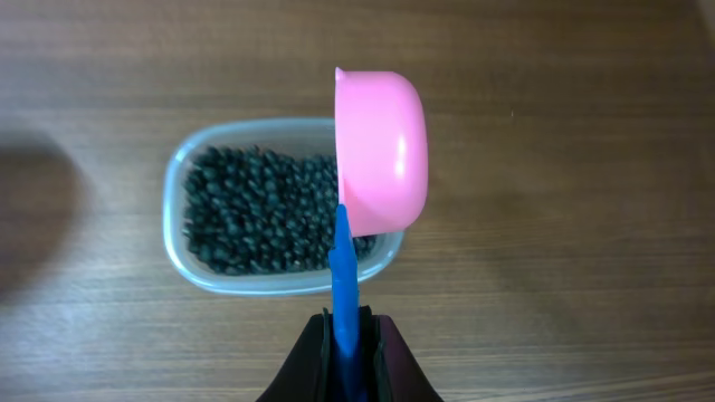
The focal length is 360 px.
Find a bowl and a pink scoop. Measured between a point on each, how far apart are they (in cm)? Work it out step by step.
Bowl: pixel (298, 137), depth ≈ 26.7 cm
Pink scoop: pixel (381, 137), depth ≈ 12.7 cm
Gap in the image plane ≈ 5.6 cm
Depth gap = 26.7 - 12.7 = 14.0 cm
Straight-line distance = √(gap in the image plane² + depth gap²) = √(5.6² + 14.0²) = 15.1 cm
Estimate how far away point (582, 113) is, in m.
0.372
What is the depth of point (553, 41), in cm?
39.1
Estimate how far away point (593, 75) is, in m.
0.385
